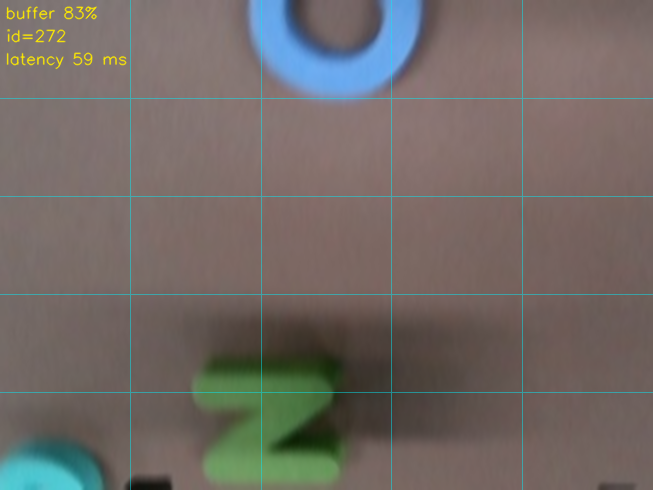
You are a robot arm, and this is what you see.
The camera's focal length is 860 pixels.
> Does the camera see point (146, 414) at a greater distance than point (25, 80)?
yes
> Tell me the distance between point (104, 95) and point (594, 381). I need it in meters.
about 0.123 metres
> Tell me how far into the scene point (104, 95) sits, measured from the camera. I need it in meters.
about 0.180 metres
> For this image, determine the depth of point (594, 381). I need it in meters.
about 0.190 metres
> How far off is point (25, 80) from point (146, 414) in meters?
about 0.081 metres
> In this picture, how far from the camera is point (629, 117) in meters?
about 0.166 metres
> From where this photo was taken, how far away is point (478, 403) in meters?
about 0.197 metres
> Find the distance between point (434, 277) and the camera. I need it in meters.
about 0.186 metres
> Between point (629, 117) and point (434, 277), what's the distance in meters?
about 0.054 metres
